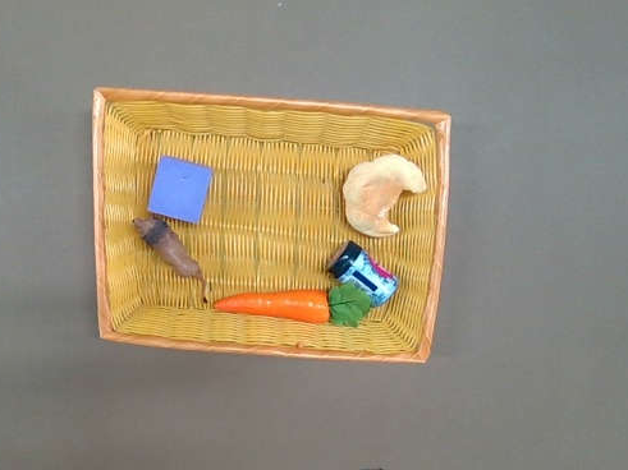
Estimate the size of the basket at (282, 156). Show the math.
Real size ≈ 39.6 cm
Opposite edges: (95, 215), (444, 238)
Size in pixels = √((444 − 95)² + (238 − 215)²) = 350 px
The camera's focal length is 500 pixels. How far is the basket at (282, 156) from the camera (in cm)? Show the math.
Depth = focal length × real size / size in pixels = 500 × 39.6 / 350 = 56.6 cm
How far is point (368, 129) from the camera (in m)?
0.559
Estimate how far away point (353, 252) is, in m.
0.590
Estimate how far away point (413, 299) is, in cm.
59.9
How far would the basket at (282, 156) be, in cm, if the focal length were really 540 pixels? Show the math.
Depth = focal length × real size / size in pixels = 540 × 39.6 / 350 = 61.1 cm
